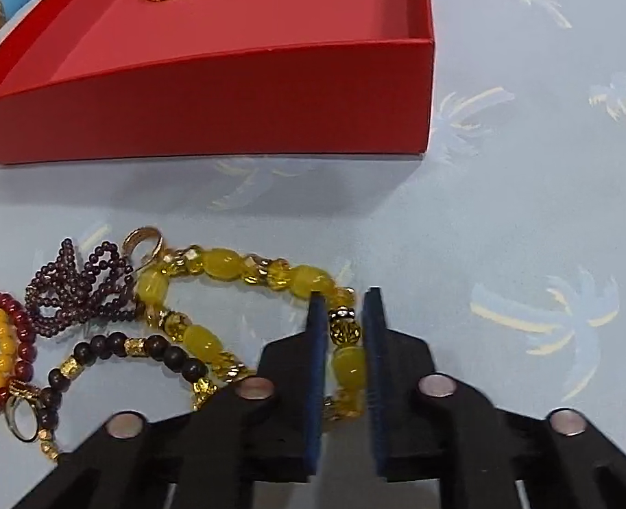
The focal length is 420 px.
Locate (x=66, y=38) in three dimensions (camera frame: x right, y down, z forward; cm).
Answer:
(-17.7, -14.2, 23.2)

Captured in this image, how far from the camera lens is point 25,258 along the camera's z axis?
0.163m

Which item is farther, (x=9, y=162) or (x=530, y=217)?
(x=9, y=162)

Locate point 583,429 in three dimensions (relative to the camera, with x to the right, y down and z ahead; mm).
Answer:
(48, 34, 62)

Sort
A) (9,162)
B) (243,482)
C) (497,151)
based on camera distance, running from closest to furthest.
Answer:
(243,482), (497,151), (9,162)

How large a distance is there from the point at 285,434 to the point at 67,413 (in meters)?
0.102

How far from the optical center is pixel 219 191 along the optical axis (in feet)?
0.523

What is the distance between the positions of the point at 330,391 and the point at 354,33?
0.553 ft

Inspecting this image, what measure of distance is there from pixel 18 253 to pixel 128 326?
8.0cm

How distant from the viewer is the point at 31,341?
0.465 feet

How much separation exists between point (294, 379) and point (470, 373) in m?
0.056

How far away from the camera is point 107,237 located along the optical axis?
0.159 meters

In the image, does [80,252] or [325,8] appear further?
[325,8]

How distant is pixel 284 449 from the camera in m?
0.070

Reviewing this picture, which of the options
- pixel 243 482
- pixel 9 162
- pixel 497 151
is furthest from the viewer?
pixel 9 162

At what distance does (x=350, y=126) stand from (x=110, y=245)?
0.324 ft

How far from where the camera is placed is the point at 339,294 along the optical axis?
0.423 ft

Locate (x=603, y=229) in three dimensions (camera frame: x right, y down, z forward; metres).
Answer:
(0.102, -0.006, 0.124)

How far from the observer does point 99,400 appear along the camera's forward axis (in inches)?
5.07

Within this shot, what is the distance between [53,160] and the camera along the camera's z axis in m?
0.185

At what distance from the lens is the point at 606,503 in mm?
50

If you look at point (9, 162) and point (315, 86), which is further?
point (9, 162)

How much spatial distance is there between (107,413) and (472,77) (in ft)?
0.647
